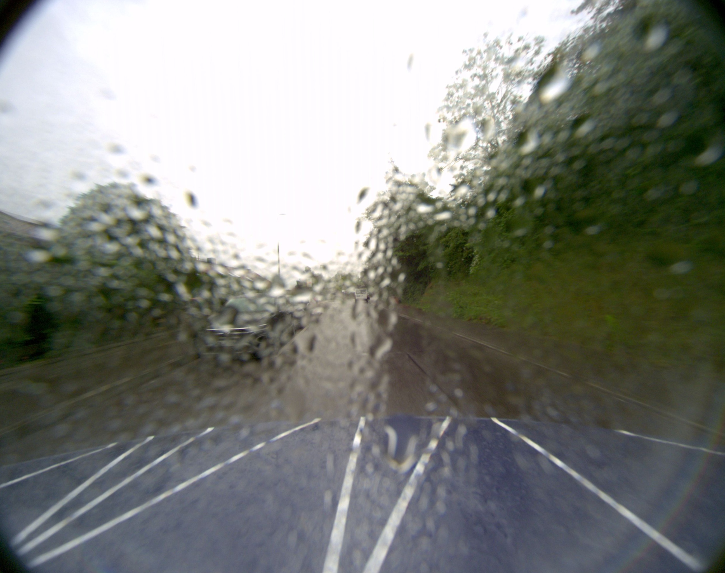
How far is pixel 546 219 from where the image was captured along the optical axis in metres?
7.14

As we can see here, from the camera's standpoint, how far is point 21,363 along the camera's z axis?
4208 mm

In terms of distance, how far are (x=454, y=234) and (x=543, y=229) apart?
5.62 meters

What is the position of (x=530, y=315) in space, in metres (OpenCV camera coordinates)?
(4.77, 0.74, 7.28)

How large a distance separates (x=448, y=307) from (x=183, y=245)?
1093 cm

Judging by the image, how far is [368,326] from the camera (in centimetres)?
1192

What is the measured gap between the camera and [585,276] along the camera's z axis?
19.9 ft

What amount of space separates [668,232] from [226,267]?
4259 cm

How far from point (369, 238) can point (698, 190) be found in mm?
20363

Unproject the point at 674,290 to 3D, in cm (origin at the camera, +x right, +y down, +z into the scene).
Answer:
(520, 3, 427)

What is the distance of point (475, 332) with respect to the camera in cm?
833

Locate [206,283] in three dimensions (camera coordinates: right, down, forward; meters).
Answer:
(-6.14, -0.25, 9.96)

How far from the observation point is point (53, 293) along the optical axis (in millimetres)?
4498

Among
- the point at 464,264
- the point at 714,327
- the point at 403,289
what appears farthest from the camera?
the point at 403,289

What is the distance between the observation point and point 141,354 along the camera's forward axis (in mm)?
6482

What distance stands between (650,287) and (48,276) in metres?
10.9

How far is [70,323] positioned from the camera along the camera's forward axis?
492 centimetres

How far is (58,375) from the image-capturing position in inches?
181

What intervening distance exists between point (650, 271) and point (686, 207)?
126 centimetres

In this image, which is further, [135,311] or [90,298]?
[135,311]

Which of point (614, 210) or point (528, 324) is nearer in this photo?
point (614, 210)

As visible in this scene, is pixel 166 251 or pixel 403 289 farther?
pixel 403 289

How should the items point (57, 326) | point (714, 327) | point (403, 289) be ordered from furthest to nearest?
point (403, 289)
point (57, 326)
point (714, 327)
